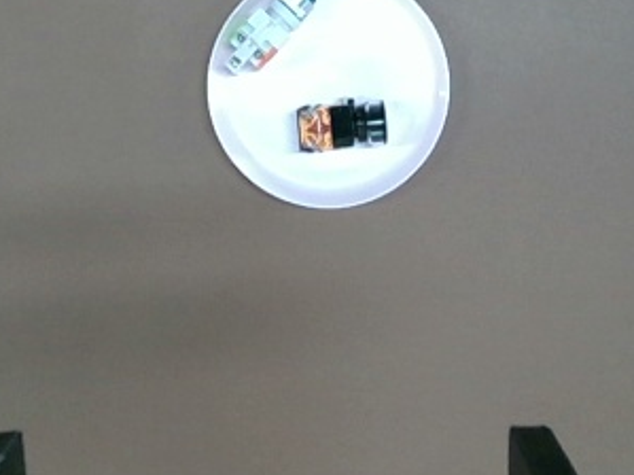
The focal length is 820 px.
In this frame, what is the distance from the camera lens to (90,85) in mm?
633

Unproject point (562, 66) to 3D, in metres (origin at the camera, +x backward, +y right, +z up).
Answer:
(-0.630, 0.192, 0.134)

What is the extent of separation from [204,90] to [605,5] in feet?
1.047

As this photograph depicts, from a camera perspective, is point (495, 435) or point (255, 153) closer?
point (255, 153)

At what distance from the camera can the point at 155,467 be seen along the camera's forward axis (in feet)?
2.270

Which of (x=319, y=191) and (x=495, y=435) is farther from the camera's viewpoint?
(x=495, y=435)

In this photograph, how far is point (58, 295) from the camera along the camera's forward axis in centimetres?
66.5

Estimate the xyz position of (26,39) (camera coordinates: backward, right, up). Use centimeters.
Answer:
(-62.6, -22.7, 15.5)

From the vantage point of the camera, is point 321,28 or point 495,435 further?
point 495,435

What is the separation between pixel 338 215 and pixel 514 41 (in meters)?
0.194

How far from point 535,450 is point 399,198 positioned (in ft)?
1.684

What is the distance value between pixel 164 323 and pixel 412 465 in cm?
23.2

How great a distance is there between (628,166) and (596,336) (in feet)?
0.456

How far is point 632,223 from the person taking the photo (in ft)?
2.142

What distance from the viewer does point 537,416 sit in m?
0.683

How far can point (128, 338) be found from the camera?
0.671 m

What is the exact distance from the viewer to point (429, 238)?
2.151 ft

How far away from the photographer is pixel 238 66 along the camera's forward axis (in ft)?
2.000

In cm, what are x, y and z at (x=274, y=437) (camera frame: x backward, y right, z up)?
(-68.7, -3.4, -16.0)

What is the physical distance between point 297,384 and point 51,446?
0.207 metres

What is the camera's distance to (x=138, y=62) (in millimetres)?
630
